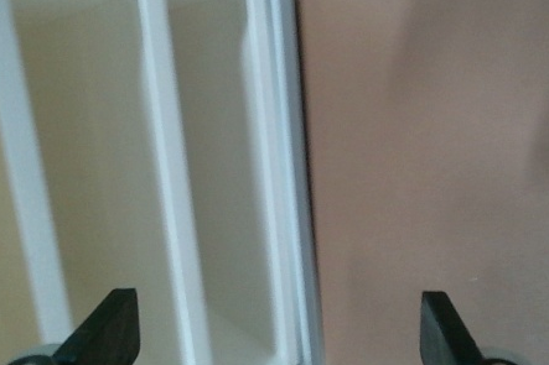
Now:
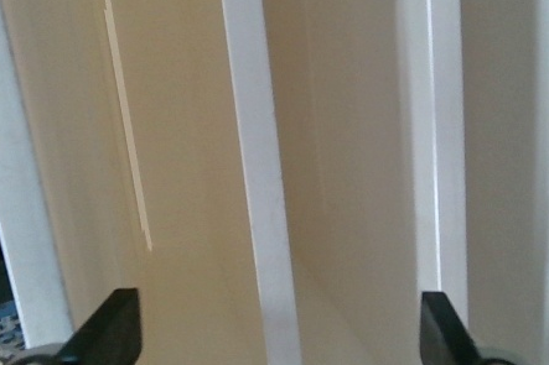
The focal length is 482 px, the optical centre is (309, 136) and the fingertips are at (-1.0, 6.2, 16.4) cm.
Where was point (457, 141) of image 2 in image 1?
[181, 182]
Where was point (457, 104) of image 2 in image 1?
[180, 158]
